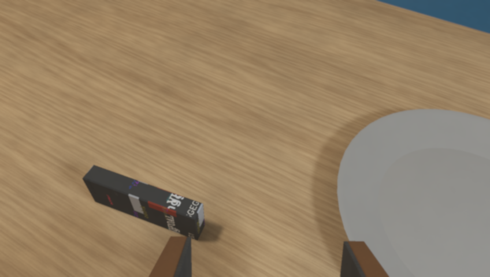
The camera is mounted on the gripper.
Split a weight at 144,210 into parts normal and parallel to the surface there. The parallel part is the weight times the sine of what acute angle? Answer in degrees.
90
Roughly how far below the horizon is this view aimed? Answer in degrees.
49
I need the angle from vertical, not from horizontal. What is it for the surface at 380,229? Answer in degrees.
69
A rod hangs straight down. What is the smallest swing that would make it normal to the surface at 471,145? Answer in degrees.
21
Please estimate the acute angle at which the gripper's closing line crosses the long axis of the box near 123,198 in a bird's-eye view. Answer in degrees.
19
